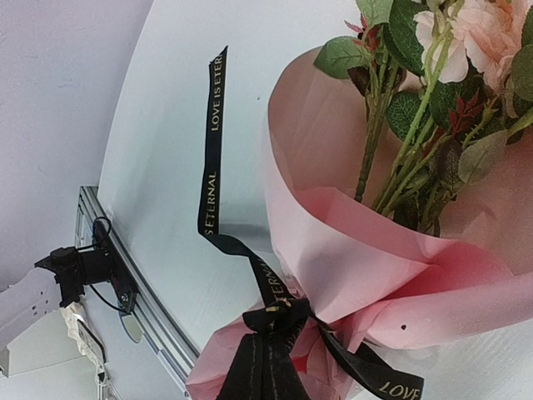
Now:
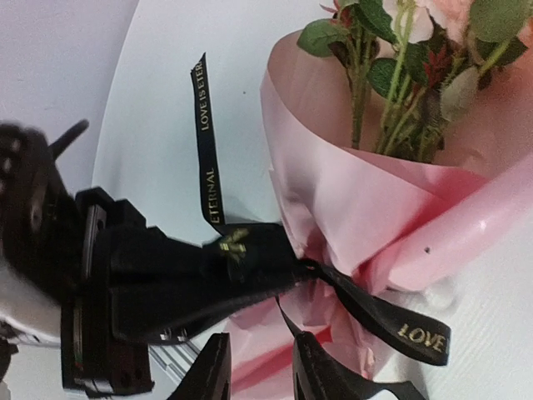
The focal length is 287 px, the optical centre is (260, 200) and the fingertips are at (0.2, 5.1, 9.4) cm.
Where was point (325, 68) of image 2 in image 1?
[342, 90]
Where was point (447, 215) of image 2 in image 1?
[429, 300]
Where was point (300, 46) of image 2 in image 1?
[317, 66]
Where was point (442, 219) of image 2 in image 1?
[424, 303]
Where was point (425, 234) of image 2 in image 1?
[404, 312]
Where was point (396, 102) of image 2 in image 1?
[413, 146]
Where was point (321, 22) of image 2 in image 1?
[344, 40]
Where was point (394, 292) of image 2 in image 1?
[373, 344]
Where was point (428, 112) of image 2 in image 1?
[445, 166]
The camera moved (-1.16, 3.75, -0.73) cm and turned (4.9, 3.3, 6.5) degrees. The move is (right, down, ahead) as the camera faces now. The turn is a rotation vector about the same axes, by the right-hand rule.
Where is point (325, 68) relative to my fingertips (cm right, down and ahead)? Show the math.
In image 1: (342, 90)
Lens distortion: too large to triangulate
Estimated depth ≈ 20.0 cm
Right of the camera ≈ 4.9 cm
Down from the camera ≈ -10.0 cm
From the fingertips = (right, down, depth) - fingertips = (4.9, -10.0, 20.0) - (0.2, 5.1, 9.4) = (4.7, -15.1, 10.6) cm
Between the fingers? no
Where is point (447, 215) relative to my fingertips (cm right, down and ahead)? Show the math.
In image 1: (429, 300)
Lens distortion: too large to triangulate
Estimated depth ≈ 11.2 cm
Right of the camera ≈ 8.5 cm
Down from the camera ≈ 0.7 cm
From the fingertips = (right, down, depth) - fingertips = (8.5, 0.7, 11.2) - (0.2, 5.1, 9.4) = (8.3, -4.4, 1.8) cm
Between the fingers? no
